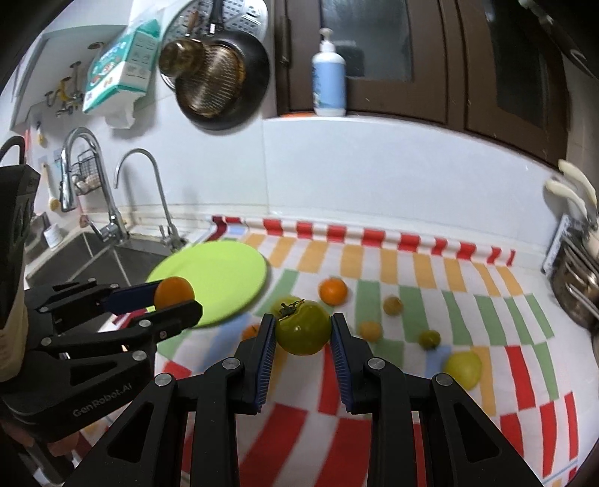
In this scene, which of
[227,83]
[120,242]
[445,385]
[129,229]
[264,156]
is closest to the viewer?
[445,385]

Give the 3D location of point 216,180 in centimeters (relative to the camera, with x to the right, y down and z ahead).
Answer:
(-20.1, -17.9, 48.7)

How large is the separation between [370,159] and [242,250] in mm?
292

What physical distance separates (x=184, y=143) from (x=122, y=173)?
0.32m

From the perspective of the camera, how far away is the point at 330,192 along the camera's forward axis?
0.44 metres

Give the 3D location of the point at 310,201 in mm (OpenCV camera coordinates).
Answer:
(16, -116, 463)

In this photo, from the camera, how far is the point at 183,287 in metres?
0.14

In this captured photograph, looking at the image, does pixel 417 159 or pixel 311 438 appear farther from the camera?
pixel 417 159

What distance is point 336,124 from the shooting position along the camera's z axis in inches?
14.26

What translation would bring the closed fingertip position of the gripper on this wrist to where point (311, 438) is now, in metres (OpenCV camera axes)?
(0.007, 0.137, 0.044)

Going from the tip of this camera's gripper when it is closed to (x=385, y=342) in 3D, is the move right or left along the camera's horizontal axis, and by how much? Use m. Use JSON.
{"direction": "right", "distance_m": 0.103}

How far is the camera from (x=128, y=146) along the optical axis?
482 mm

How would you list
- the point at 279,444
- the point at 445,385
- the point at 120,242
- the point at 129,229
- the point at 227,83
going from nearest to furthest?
the point at 445,385 → the point at 279,444 → the point at 227,83 → the point at 120,242 → the point at 129,229

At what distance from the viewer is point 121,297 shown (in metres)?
0.12

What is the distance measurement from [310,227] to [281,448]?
38.6 cm

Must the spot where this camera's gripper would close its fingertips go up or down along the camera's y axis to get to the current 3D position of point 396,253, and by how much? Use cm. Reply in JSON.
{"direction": "up", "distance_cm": 4.5}

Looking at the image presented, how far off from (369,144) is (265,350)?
396 mm

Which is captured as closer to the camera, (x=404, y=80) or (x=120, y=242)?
(x=404, y=80)

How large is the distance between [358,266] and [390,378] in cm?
34.7

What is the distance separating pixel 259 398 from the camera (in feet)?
0.21

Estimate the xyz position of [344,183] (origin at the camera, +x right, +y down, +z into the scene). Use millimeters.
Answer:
(79, -142, 423)

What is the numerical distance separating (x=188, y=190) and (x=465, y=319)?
0.65 m

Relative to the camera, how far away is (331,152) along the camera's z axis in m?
0.40

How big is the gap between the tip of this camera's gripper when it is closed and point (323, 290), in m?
0.19

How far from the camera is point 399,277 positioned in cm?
37.1

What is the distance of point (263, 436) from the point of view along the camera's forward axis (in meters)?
0.17

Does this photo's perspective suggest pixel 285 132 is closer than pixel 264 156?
Yes
